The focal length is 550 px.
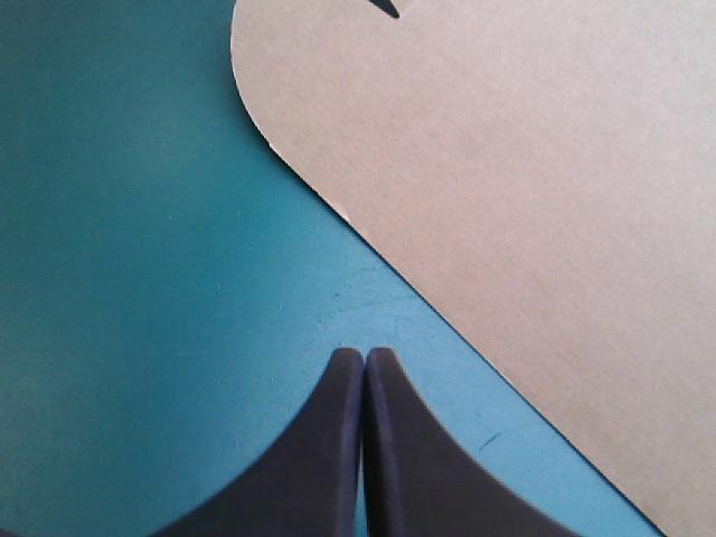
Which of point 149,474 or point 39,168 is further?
point 39,168

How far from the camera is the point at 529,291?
0.865 feet

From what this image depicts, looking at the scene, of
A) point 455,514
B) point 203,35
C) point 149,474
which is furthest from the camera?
point 203,35

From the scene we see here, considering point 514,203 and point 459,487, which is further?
point 514,203

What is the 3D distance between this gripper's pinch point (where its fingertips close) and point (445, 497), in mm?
55

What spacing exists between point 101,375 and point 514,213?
0.210 m

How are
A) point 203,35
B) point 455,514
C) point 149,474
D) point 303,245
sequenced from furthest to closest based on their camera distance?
point 203,35, point 303,245, point 149,474, point 455,514

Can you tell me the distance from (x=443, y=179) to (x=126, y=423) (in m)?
0.189

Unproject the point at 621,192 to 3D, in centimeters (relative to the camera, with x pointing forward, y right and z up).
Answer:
(28.6, 13.6, 2.6)

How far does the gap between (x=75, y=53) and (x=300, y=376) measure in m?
0.240

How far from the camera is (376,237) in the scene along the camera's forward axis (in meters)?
0.277

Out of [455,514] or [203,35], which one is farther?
[203,35]

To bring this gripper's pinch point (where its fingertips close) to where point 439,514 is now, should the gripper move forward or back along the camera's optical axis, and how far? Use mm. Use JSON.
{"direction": "back", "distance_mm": 59}

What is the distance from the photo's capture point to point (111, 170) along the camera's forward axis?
296mm

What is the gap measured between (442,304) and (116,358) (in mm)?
151

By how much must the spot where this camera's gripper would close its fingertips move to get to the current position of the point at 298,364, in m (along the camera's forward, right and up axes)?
(0.127, -0.028, -0.023)

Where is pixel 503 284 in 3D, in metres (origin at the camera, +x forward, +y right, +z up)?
(0.265, 0.070, -0.020)

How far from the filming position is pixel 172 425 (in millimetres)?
238

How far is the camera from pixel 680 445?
0.763 ft

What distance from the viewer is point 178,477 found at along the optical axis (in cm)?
22.9

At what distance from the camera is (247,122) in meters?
0.309

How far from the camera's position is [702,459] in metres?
0.230

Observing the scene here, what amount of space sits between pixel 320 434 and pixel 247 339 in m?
0.177

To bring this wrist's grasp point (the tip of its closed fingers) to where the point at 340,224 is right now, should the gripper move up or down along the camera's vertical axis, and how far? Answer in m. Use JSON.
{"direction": "up", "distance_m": 0.042}

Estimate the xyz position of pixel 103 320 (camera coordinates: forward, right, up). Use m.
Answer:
(0.259, -0.118, -0.036)

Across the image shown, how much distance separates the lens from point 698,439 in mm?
234

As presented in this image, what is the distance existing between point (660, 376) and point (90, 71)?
0.340m
